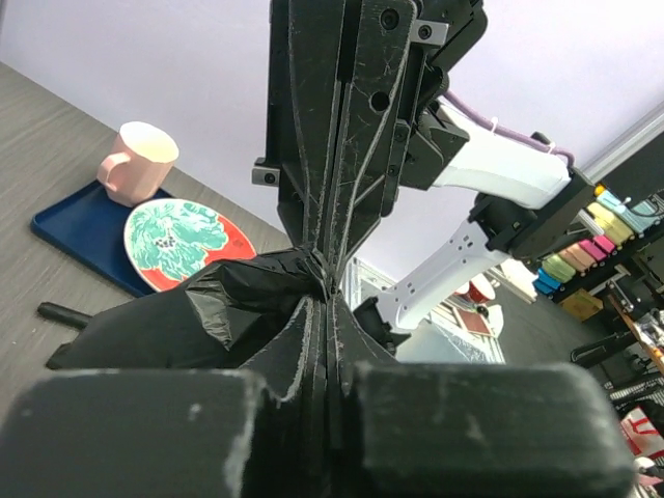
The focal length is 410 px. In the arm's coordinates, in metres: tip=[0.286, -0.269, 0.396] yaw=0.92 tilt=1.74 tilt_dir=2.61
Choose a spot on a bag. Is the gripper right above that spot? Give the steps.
Bag: at (209, 312)
Where the gripper would land: below the image
Error right in the image ≈ -0.032 m
Error up in the image ≈ 0.001 m
Image right, in the arm's axes = (cos(yaw), sin(yaw)) = (cos(0.92), sin(0.92)) = (0.606, 0.796)
Image up, in the arm's axes = (-sin(yaw), cos(yaw)) = (-0.796, 0.606)
Move = error right · image right + error up · image up = -0.032 · (0.606, 0.796) + 0.001 · (-0.796, 0.606) = (-0.020, -0.025) m
Target = tip + move = (0.286, -0.269) + (-0.020, -0.025) = (0.266, -0.294) m
Distance to move = √((-0.020)² + (-0.025)²) = 0.032 m
Lined up (within 0.02 m)? 0.032 ≥ 0.02, so no
